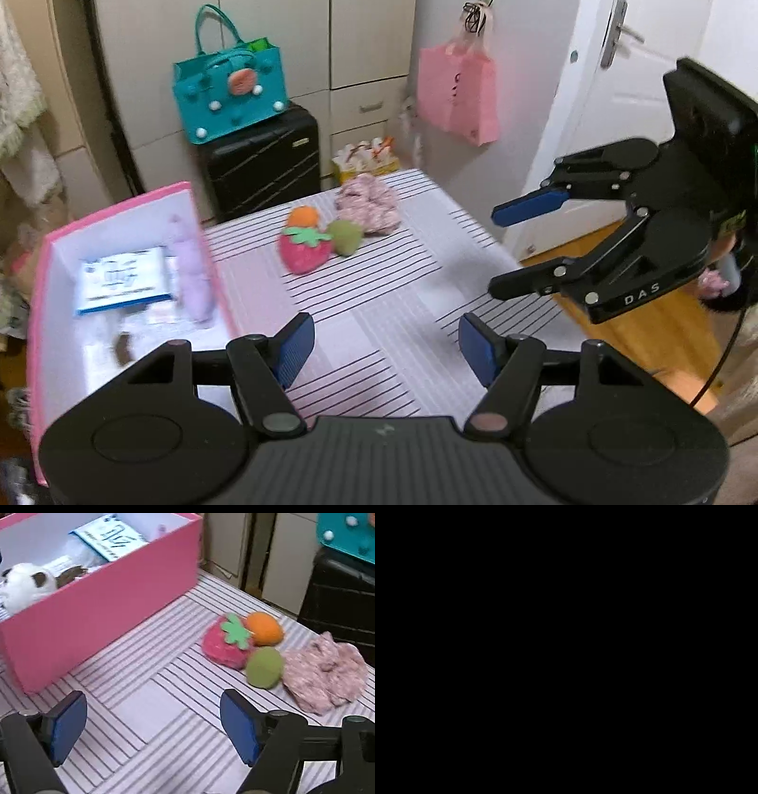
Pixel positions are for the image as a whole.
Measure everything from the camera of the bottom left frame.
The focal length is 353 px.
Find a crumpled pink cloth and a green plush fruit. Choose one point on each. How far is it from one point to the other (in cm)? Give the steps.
Crumpled pink cloth: at (327, 672), depth ~ 34.9 cm
Green plush fruit: at (264, 666), depth ~ 35.7 cm
Offset across the image ~ 7.4 cm
Depth offset = 35.7 - 34.9 = 0.8 cm
Distance = sqrt(offset across the image**2 + depth offset**2) = sqrt(7.4**2 + 0.8**2) = 7.4 cm
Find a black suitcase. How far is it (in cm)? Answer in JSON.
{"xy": [369, 618], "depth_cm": 80.0}
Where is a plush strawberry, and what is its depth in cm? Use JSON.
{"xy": [226, 644], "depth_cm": 37.8}
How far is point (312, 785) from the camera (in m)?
0.281
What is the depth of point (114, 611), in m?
0.397
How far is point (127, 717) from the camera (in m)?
0.345
